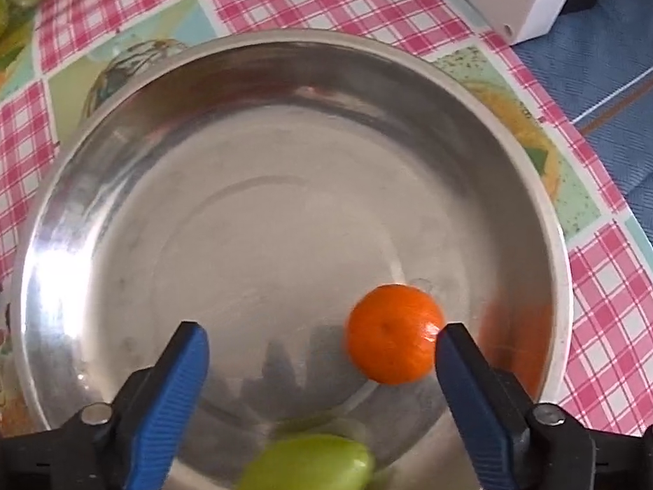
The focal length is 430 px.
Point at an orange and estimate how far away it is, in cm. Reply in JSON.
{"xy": [392, 327], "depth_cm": 14.5}
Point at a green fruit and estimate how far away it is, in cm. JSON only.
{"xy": [303, 481], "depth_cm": 12.7}
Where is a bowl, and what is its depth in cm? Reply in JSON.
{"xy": [260, 178], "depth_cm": 20.0}
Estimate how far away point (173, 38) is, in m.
0.24
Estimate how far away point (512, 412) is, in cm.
7.2
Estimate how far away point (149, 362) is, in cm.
17.8
